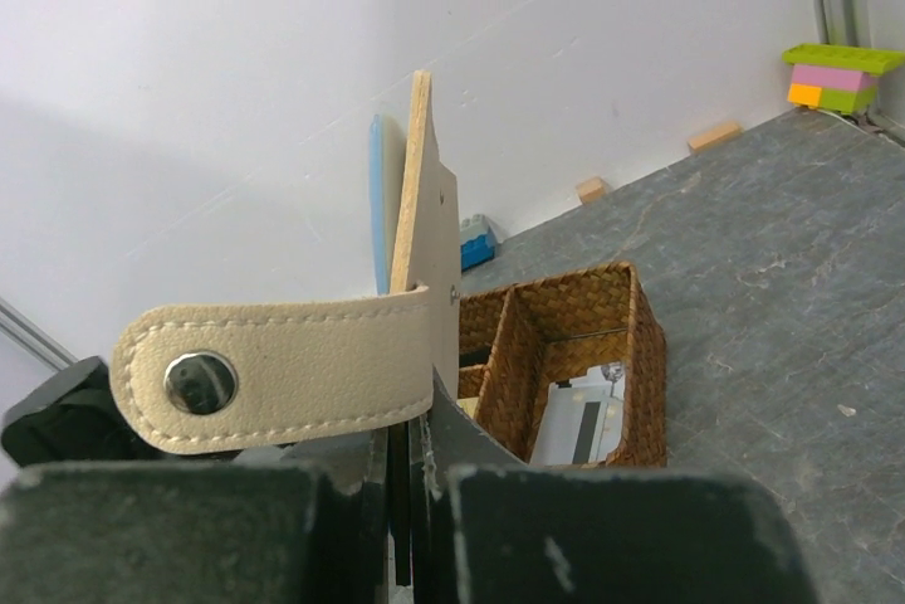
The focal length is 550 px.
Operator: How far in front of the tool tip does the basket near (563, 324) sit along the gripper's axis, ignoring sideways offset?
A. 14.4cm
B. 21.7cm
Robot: B
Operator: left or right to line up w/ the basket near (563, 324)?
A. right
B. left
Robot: A
